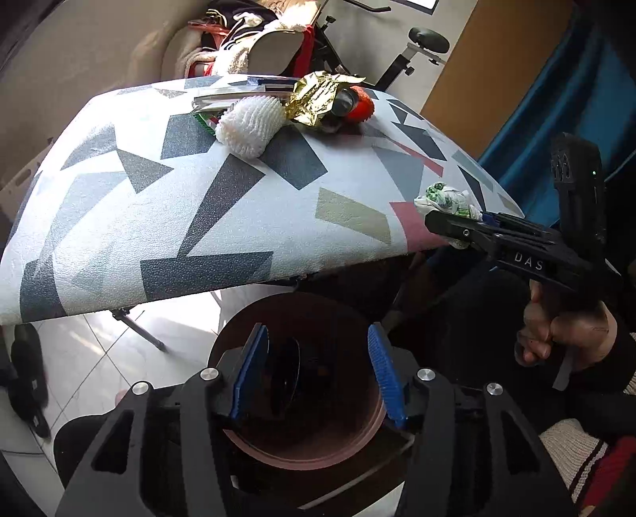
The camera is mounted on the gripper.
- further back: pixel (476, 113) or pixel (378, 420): pixel (476, 113)
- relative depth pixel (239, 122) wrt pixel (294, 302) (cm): -14
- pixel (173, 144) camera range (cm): 26
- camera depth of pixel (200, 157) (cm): 26
